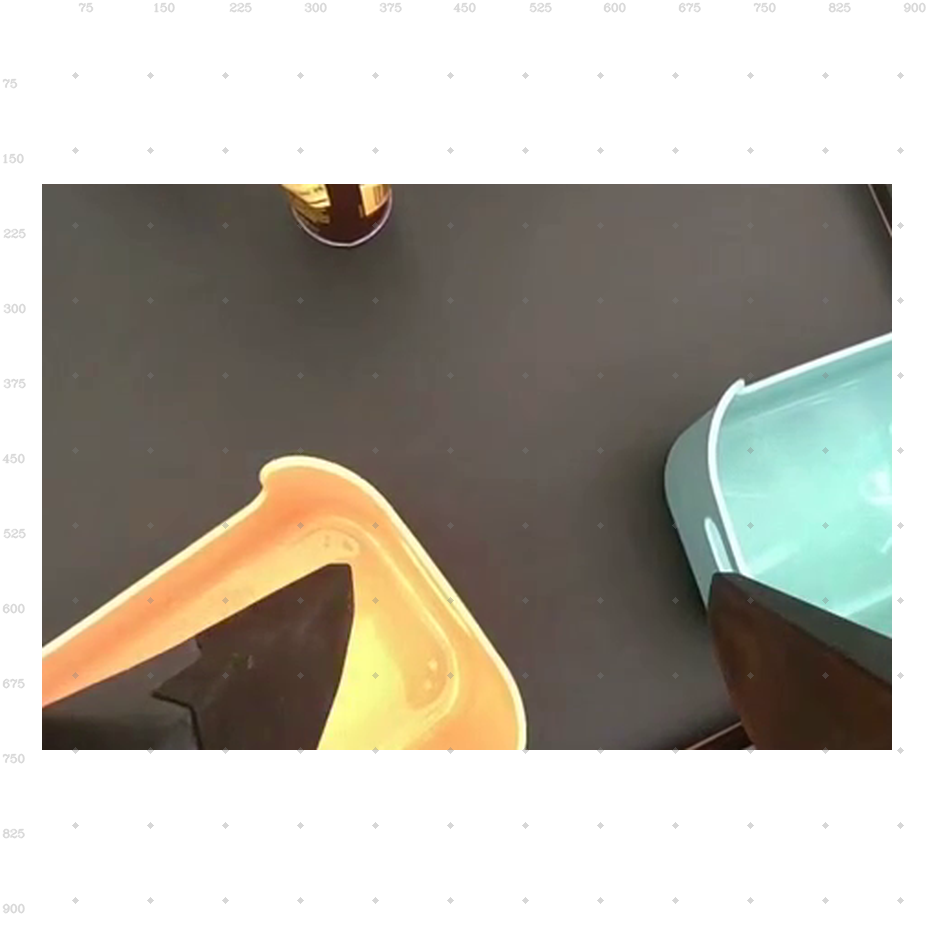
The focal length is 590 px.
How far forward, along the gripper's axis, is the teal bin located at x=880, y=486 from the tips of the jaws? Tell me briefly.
Something like 7.7 inches.
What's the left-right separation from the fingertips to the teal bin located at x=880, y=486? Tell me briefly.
Looks like 7.9 inches to the right.
